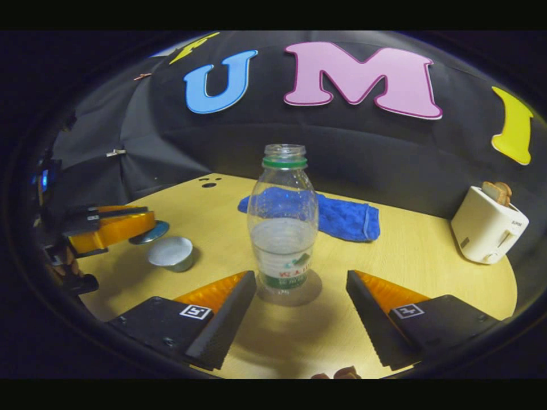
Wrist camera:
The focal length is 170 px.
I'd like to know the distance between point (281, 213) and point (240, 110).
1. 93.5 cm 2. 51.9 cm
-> 2. 51.9 cm
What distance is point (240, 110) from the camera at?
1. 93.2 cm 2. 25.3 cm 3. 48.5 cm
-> 3. 48.5 cm
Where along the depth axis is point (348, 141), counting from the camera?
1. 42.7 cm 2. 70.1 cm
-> 1. 42.7 cm
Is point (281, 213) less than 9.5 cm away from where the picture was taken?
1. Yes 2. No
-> 2. No
